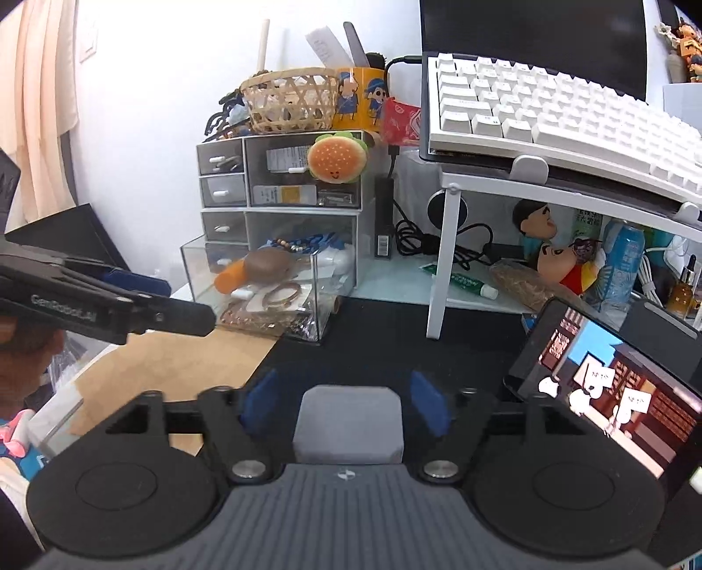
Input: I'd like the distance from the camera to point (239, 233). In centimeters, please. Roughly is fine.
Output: I'd estimate 41 cm.
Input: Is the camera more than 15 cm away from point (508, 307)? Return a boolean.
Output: True
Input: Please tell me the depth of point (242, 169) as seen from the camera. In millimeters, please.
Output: Around 370 mm.
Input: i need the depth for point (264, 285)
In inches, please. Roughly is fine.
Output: Its depth is about 13 in.
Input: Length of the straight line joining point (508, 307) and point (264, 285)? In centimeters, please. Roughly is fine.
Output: Looks like 27 cm.
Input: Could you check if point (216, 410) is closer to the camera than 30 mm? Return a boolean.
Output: False
